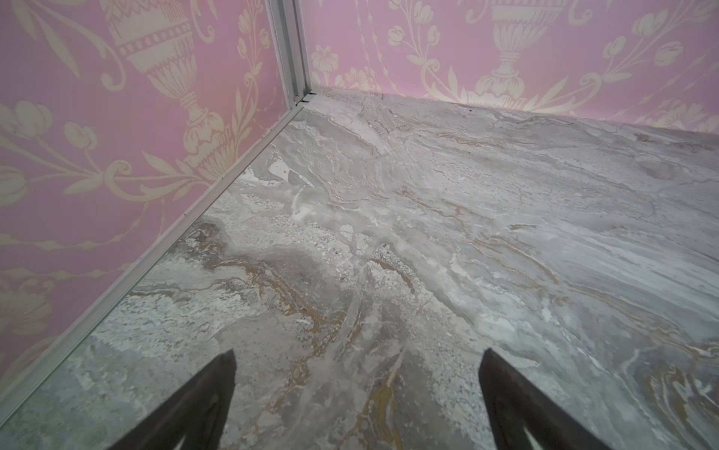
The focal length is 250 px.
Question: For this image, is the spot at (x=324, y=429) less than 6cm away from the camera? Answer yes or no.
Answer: no

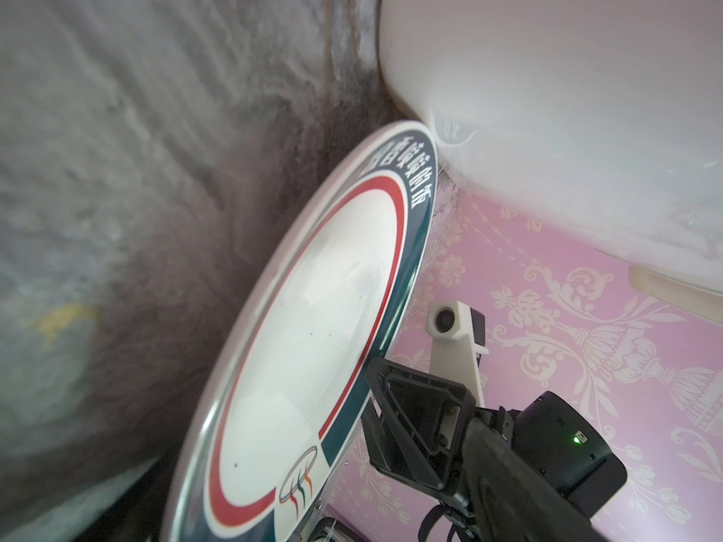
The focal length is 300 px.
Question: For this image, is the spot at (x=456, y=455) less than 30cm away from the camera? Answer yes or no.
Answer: yes

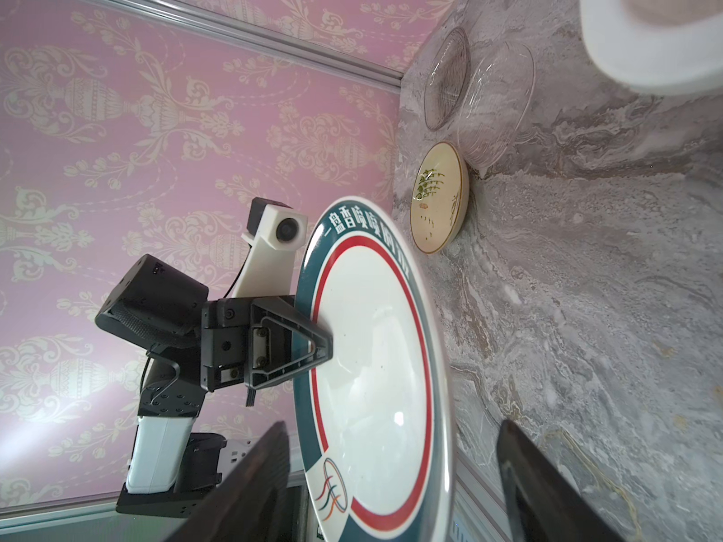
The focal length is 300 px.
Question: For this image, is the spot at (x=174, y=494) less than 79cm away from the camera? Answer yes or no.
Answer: yes

